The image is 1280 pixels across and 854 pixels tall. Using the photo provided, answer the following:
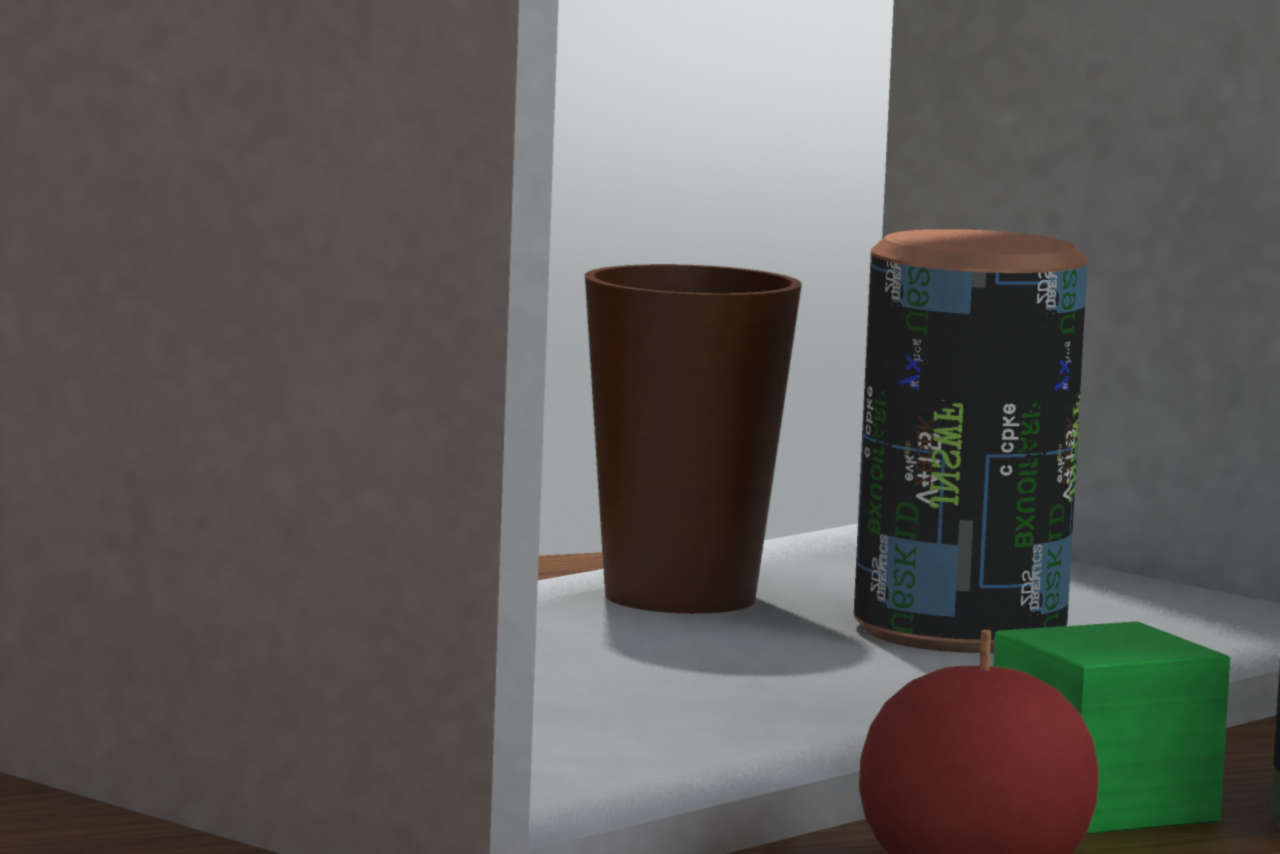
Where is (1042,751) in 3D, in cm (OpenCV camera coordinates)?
(10.1, 8.1, 115.8)

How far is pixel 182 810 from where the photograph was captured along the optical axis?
1.22 m

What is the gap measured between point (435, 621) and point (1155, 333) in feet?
1.44

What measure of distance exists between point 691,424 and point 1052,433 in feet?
0.37

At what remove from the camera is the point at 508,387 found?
112.1 cm

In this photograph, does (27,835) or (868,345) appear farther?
(868,345)

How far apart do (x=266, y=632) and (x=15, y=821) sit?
8.9 cm

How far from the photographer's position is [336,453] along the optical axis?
3.815ft

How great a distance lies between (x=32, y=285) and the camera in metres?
1.24

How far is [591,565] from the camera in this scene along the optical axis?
1.58 m

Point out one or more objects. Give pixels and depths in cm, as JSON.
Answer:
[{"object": "cup", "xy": [687, 427], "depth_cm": 142.4}]

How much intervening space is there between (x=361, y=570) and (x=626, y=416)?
0.920ft

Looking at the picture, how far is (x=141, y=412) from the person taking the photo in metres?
1.21

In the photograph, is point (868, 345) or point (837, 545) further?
point (837, 545)

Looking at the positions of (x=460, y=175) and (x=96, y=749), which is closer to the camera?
(x=460, y=175)

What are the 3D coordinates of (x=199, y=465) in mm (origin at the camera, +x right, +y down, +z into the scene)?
(-114, 10, 1198)

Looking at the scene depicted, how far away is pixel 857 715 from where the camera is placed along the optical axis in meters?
1.31

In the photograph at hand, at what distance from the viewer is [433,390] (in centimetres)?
113.7
